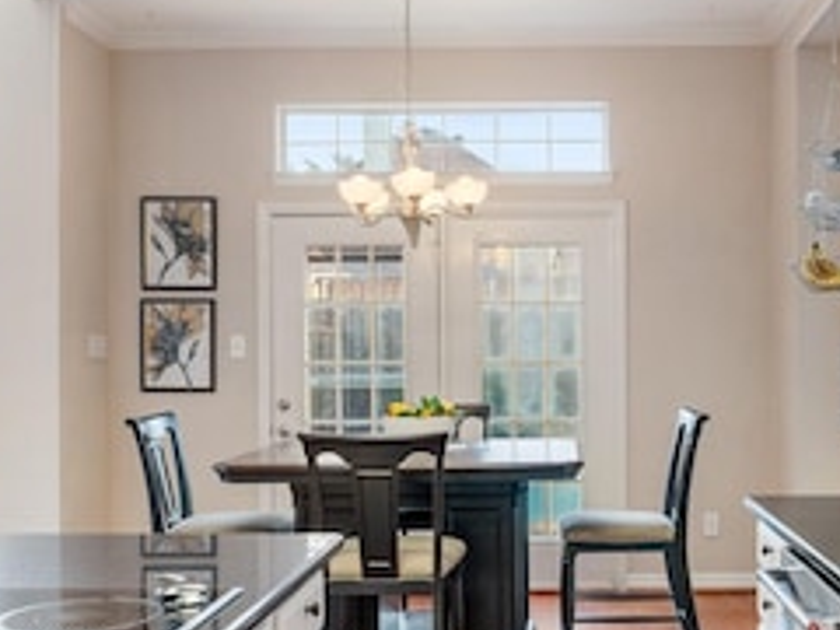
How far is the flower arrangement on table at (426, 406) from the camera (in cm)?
473.4
